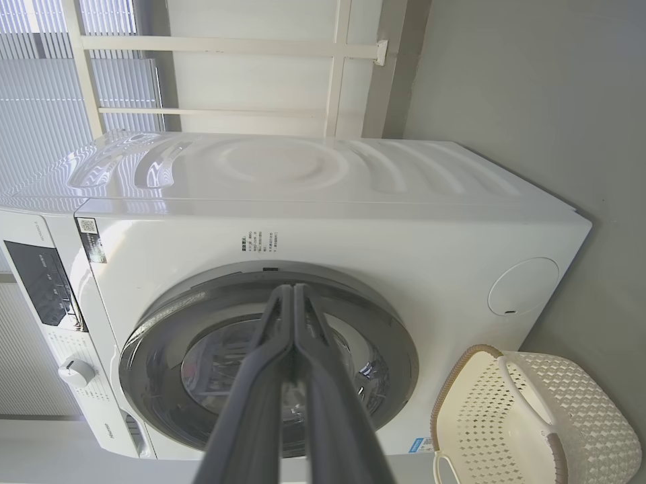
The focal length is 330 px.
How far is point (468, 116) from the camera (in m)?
0.71
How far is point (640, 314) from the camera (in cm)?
37.3
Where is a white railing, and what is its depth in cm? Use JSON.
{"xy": [335, 49], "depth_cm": 99.3}
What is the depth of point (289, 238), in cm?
41.1
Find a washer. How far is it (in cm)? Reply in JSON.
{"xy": [156, 234], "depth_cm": 40.7}
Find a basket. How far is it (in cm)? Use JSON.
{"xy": [544, 419], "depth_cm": 34.6}
